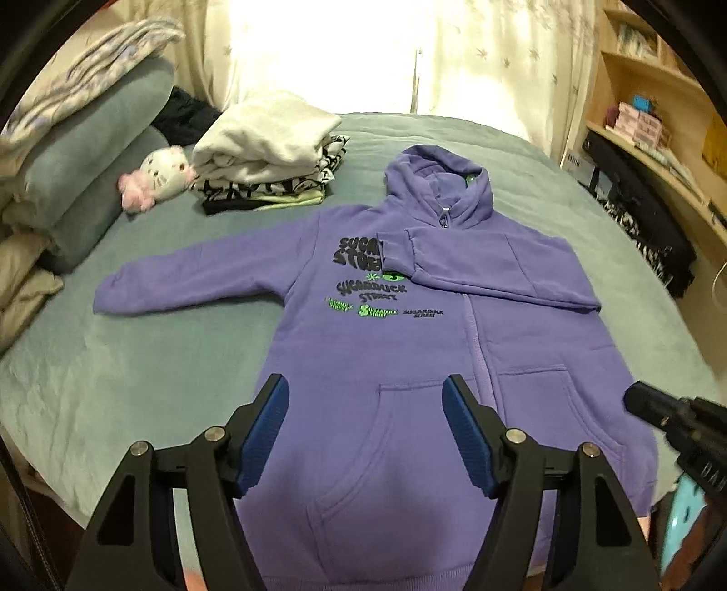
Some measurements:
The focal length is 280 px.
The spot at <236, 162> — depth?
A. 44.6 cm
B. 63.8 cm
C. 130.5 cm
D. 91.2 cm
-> A. 44.6 cm
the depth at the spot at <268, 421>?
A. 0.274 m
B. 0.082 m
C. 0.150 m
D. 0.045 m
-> B. 0.082 m
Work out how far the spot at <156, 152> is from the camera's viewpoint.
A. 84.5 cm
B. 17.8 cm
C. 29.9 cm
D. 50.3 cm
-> D. 50.3 cm
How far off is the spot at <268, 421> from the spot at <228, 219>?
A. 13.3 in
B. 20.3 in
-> B. 20.3 in
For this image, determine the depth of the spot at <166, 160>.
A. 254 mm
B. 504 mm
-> B. 504 mm
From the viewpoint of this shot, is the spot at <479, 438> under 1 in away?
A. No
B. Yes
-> A. No
